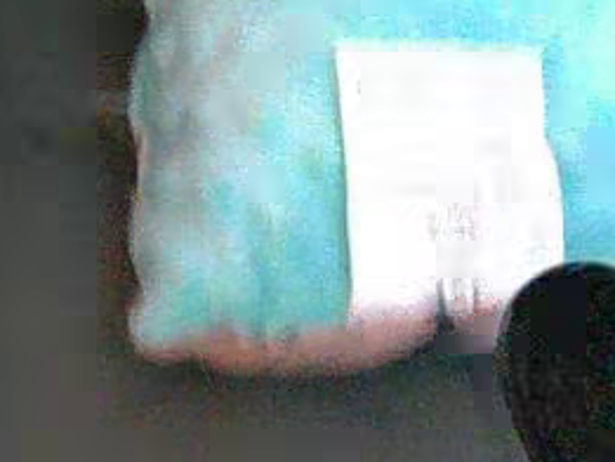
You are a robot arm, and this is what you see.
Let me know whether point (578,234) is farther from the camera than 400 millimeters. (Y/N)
N.
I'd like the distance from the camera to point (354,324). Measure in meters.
From the viewpoint of this photo, point (354,324) is 0.219 meters away.
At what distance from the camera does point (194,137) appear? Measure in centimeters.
In camera coordinates, point (194,137) has a depth of 22.7 centimeters.
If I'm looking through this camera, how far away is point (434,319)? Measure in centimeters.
Along the camera's viewing axis, point (434,319) is 22.4 centimeters out.
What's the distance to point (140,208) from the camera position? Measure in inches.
Seen from the camera, point (140,208) lies at a depth of 9.0 inches.
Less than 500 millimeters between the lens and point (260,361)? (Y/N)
Y.
